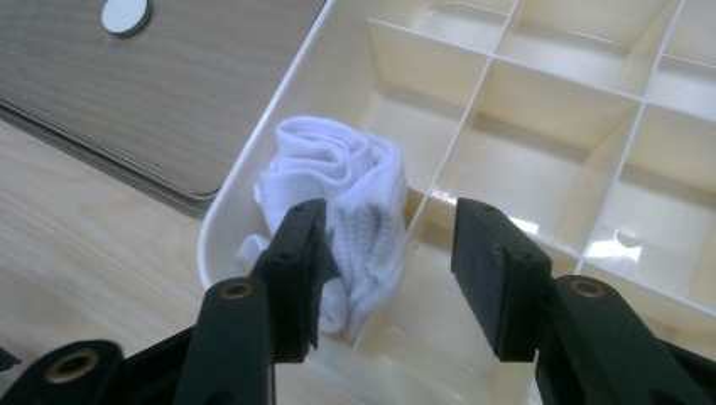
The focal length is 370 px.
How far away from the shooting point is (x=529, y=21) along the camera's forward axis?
7.90 inches

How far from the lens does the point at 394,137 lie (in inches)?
7.92

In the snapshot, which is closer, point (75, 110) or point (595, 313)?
point (595, 313)

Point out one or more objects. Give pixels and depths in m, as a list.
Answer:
- glossy plastic organiser (541, 127): 0.181 m

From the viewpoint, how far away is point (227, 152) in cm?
21.7

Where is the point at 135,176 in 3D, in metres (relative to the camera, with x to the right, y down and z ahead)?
(-0.137, -0.016, 0.226)

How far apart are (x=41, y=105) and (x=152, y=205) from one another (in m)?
0.123

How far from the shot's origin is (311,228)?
86 mm

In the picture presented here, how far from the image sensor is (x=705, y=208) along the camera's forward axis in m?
0.166

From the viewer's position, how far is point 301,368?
18.4 cm

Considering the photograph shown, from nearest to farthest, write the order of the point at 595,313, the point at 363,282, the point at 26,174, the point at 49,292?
the point at 595,313 < the point at 363,282 < the point at 49,292 < the point at 26,174

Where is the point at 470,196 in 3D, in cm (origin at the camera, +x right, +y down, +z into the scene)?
(5.8, -0.3, 18.8)

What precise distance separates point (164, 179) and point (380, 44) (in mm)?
148

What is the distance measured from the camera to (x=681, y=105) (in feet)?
0.581

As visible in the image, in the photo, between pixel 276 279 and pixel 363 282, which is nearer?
pixel 276 279

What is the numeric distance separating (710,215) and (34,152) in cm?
38.9

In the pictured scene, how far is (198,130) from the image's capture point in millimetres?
224

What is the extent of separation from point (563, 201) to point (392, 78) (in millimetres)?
109
